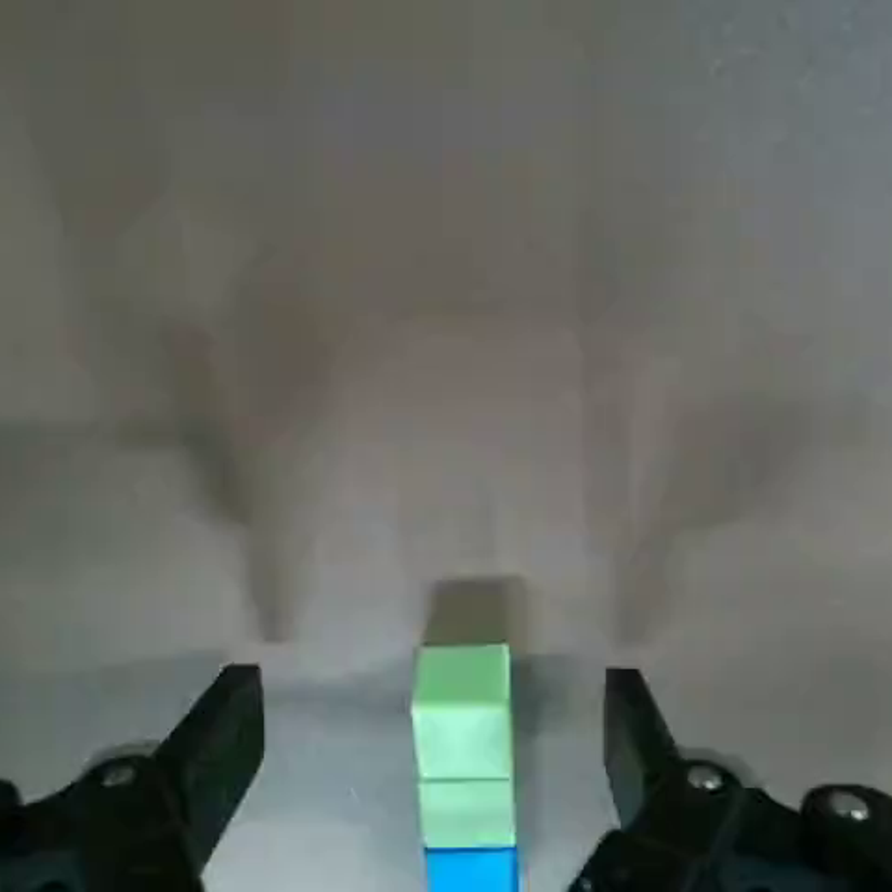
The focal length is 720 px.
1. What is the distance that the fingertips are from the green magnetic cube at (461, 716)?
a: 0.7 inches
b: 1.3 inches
a
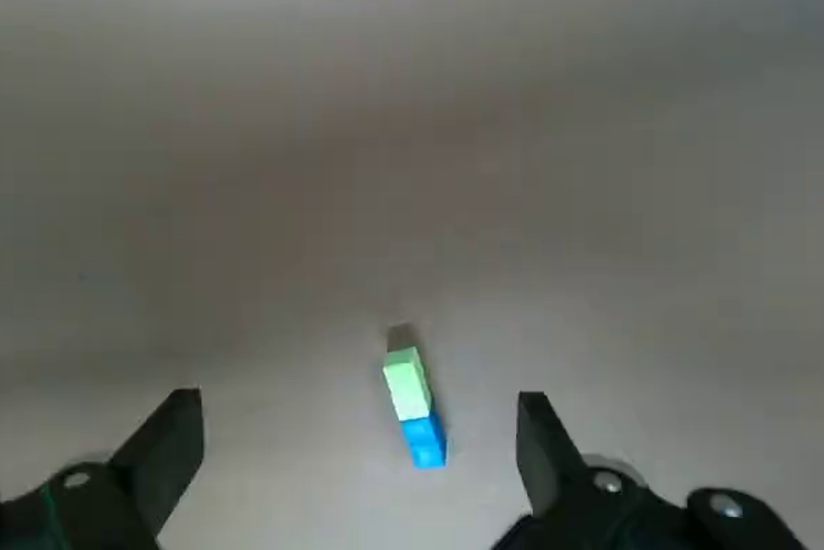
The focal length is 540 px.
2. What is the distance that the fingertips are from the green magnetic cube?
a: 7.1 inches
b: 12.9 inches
a
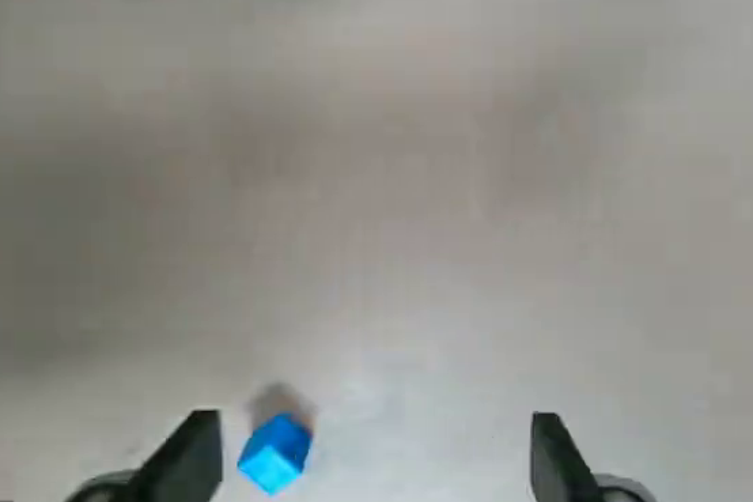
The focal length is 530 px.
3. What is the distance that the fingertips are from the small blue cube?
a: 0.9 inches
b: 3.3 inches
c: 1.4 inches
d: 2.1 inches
b
